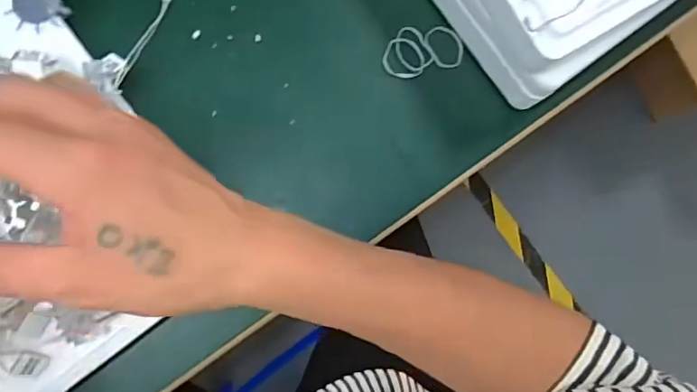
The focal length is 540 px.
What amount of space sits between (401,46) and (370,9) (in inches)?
1.38

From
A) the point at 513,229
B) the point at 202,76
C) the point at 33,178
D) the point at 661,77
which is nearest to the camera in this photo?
the point at 33,178

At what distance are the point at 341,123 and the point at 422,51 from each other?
0.260 ft

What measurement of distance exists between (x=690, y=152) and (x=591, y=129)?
0.178m

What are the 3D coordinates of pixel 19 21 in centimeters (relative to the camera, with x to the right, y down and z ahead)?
(-20.9, -11.1, 34.1)

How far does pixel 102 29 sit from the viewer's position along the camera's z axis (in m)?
0.359

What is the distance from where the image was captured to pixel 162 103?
366mm

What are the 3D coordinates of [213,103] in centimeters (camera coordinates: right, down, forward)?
(-9.4, -6.5, 37.5)

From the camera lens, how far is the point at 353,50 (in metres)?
0.388

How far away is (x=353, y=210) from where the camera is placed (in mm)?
396

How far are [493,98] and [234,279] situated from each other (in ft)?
0.838

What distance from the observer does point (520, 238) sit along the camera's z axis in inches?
44.57

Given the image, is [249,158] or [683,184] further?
[683,184]

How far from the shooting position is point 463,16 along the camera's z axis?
1.250 ft

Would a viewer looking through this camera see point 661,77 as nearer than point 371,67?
No

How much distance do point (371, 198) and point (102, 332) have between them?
7.90 inches

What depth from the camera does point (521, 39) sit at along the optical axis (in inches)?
12.87

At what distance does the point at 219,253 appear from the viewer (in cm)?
22.4

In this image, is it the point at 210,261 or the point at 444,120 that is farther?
the point at 444,120

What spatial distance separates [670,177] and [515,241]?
12.43 inches

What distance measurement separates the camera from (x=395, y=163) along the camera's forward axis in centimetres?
40.3

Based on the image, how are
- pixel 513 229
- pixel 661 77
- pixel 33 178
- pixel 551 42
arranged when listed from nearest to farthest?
pixel 33 178
pixel 551 42
pixel 661 77
pixel 513 229

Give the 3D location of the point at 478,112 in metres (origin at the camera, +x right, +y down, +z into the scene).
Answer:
(0.097, -0.063, 0.403)
